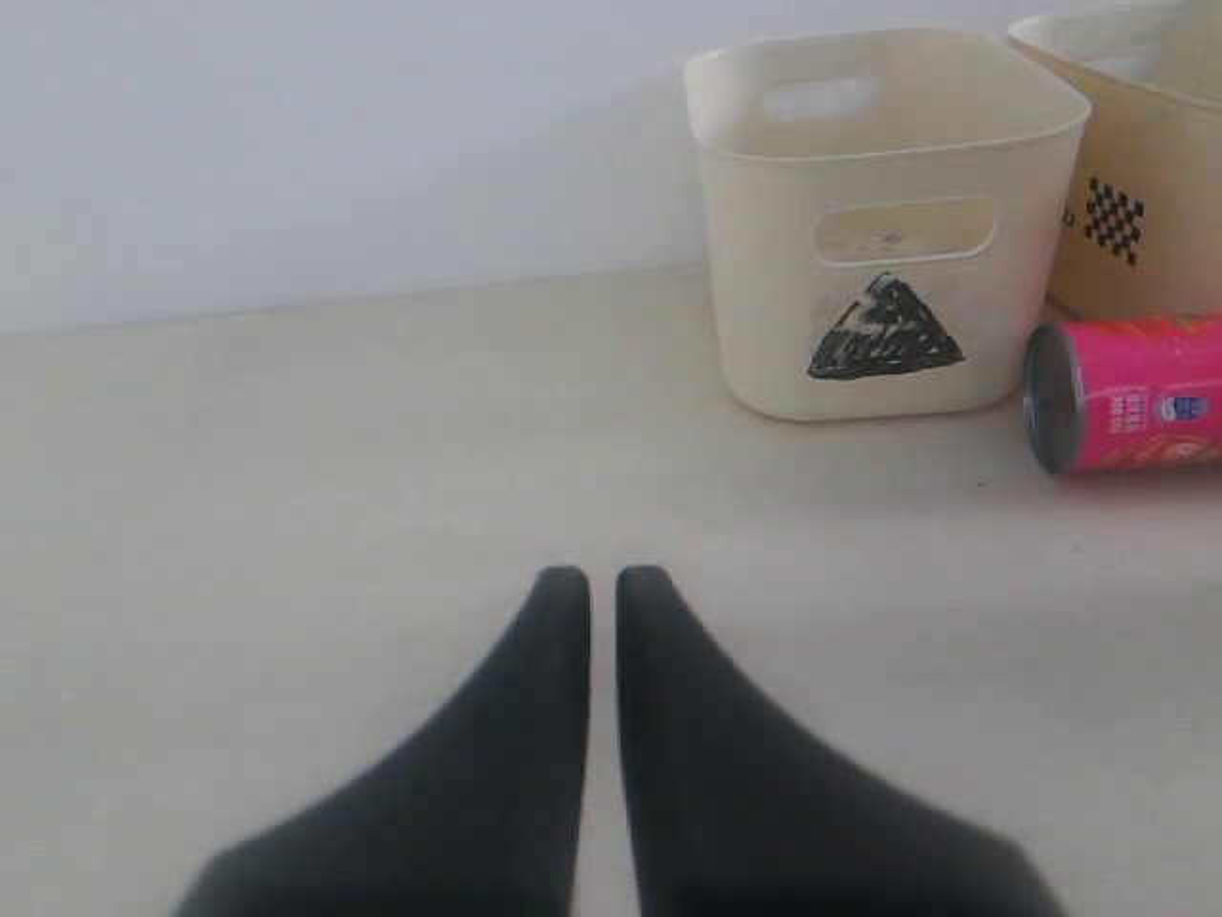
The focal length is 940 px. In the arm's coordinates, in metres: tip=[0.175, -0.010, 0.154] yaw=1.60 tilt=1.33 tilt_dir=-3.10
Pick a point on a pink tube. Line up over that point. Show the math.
Pink tube: at (1127, 396)
Where the gripper would land: below the image
Gap right in the image ≈ 0.190 m
Gap up in the image ≈ 0.223 m
Image right, in the arm's axes = (cos(yaw), sin(yaw)) = (cos(1.60), sin(1.60)) = (-0.029, 1.000)
Image up, in the arm's axes = (-sin(yaw), cos(yaw)) = (-1.000, -0.029)
Move = gap right · image right + gap up · image up = 0.190 · (-0.029, 1.000) + 0.223 · (-1.000, -0.029) = (-0.229, 0.184) m
New position = tip + move = (0.175, -0.010) + (-0.229, 0.184) = (-0.054, 0.174) m
Distance to move = √((-0.229)² + 0.184²) = 0.294 m
Lined up already (within 0.02 m)? 0.294 ≥ 0.02, so no
